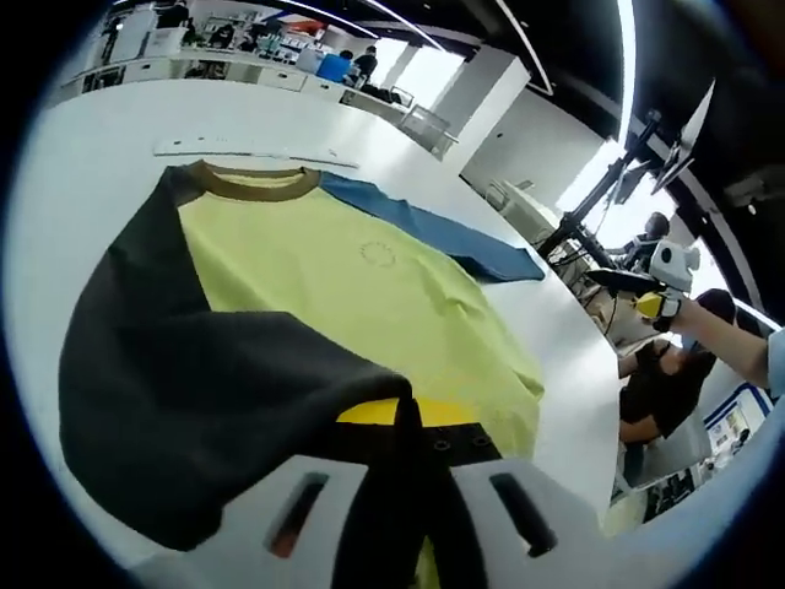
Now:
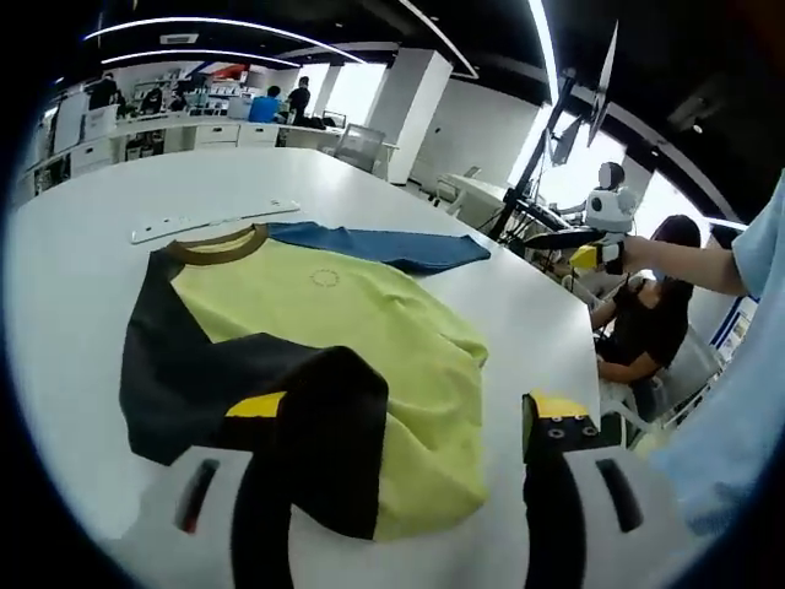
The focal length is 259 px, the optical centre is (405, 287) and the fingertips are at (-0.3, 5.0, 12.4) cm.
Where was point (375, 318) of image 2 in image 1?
[432, 322]
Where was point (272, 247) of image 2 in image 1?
[320, 199]
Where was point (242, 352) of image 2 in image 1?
[246, 338]
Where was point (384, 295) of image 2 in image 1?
[447, 295]
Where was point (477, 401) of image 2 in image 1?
[528, 453]
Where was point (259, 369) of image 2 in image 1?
[271, 375]
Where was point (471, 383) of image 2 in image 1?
[527, 427]
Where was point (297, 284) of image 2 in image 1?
[342, 253]
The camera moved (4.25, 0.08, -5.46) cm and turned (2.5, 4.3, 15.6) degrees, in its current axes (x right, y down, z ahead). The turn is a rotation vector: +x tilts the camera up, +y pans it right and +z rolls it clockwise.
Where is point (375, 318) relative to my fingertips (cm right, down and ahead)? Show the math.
Match in image 1: (432, 322)
Lens distortion: small
Without the rotation = (432, 322) rotated by (-2.5, -4.3, -15.6) degrees = (423, 327)
Disparity in x = 423 - 375 = 48 px
Pixels from centre = 423 - 405 = 18 px
Depth = (focal length × move right - pixels from centre × move ahead) / disparity = (259 × 4.25 - 18 × (-5.46)) / 48 = (1100.75 - (-98.28)) / 48 = 1199.03 / 48 = 25.0 cm
Right of the camera = (x - centre x) × depth / focal length = (375 - 405) × 25.0 / 259 = -2.9 cm
Down from the camera = (y - centre y) × depth / focal length = (318 - 287) × 25.0 / 259 = 3.0 cm
From the fingertips = (right, down, depth) - fingertips = (-2.9, 3.0, 25.0) - (-0.3, 5.0, 12.4) = (-2.6, -2.0, 12.6) cm
If I closed now, would that point be between the fingertips? no
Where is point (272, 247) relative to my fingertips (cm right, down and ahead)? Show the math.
Match in image 1: (320, 199)
Lens distortion: small
Without the rotation = (320, 199) rotated by (-2.5, -4.3, -15.6) degrees = (280, 238)
Disparity in y = 238 - 247 = -9 px, too small to triangulate
Estimated depth ≈ 28.1 cm
Right of the camera ≈ -16.0 cm
Down from the camera ≈ -4.9 cm
From the fingertips = (right, down, depth) - fingertips = (-16.0, -4.9, 28.1) - (-0.3, 5.0, 12.4) = (-15.7, -9.9, 15.7) cm
If I closed now, would that point be between the fingertips? no
